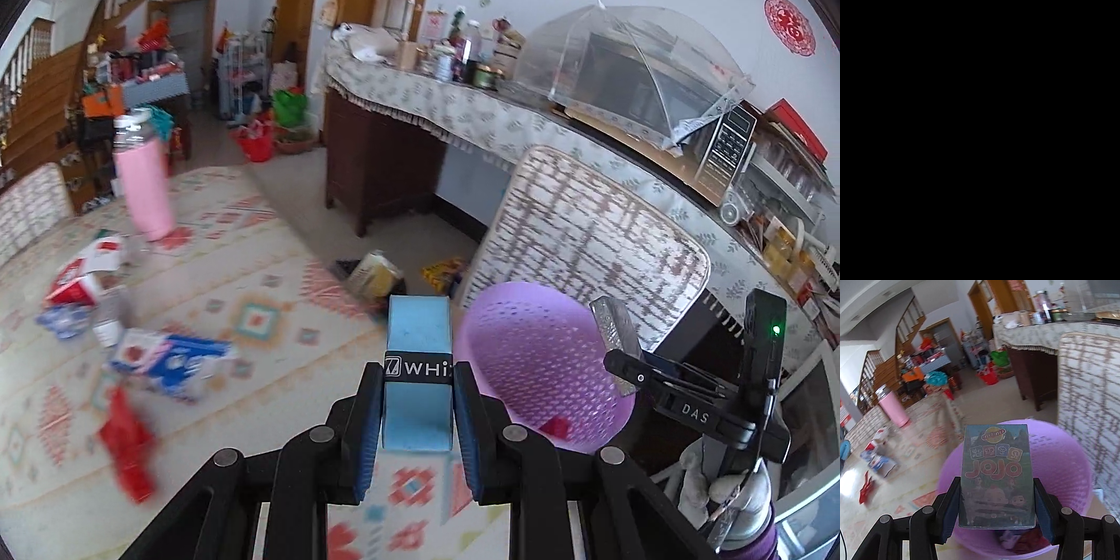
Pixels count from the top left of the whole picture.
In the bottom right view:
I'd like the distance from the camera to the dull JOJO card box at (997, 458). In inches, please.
4.7
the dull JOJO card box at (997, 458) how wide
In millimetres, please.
54
